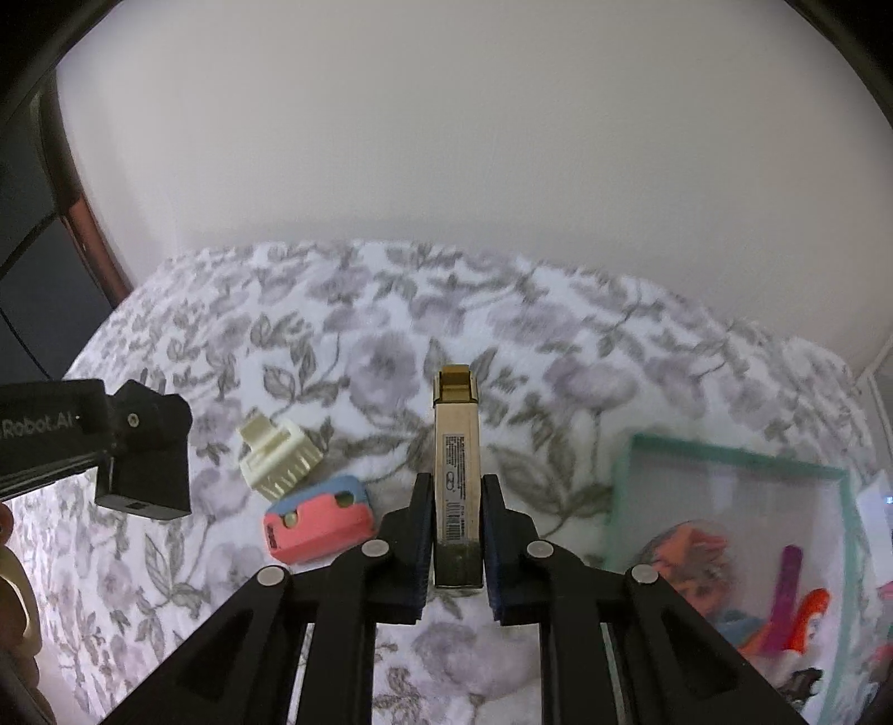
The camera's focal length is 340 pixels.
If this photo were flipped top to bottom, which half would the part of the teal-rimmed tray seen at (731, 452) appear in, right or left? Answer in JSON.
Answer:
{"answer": "right"}
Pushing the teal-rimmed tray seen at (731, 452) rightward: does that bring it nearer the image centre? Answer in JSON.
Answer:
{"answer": "no"}
